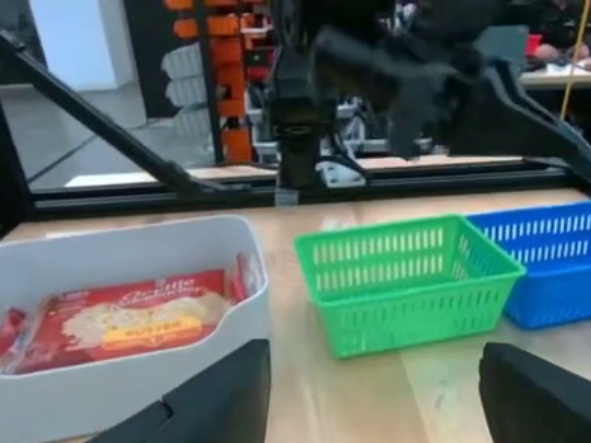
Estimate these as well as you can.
**Question:** Looking at this photo, what's the depth of the white bin located at (95, 339)?
**Answer:** 12.1 in

**Question:** Side offset from my fingertips to the white bin located at (95, 339)?
**Answer:** Left by 6.2 in

